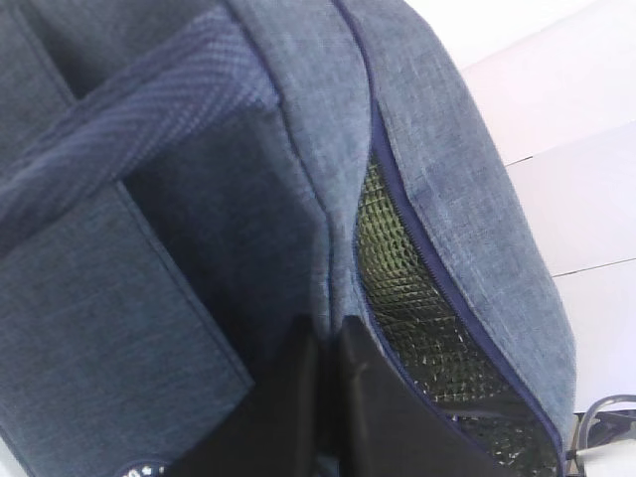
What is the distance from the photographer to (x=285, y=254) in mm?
107

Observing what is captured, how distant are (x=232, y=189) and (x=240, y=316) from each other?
0.03 meters

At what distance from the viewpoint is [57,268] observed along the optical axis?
10.5cm

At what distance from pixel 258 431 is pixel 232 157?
2.21 inches

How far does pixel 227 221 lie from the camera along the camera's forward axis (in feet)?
0.36

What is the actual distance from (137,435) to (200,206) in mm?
54

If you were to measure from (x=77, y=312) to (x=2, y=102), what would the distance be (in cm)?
4.7

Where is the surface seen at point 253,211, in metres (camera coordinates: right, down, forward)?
(-0.014, -0.002, 0.107)

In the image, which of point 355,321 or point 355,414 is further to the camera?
point 355,321

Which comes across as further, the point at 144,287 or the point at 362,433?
the point at 144,287

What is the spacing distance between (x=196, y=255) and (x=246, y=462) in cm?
5.8

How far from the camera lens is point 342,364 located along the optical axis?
93 millimetres

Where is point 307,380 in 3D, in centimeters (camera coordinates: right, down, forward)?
(-0.2, 2.8, 8.7)

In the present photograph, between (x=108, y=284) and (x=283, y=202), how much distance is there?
0.04 metres

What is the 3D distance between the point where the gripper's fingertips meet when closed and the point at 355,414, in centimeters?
4.4

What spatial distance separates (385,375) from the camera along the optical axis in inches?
3.49

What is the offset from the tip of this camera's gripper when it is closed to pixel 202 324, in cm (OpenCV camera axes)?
(-2.8, -1.3, -1.5)

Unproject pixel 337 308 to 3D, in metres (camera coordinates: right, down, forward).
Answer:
(0.004, 0.019, 0.107)

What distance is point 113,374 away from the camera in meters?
0.11

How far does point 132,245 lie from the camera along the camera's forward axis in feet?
0.34

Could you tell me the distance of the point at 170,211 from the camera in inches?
4.34

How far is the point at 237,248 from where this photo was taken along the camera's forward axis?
0.361 feet
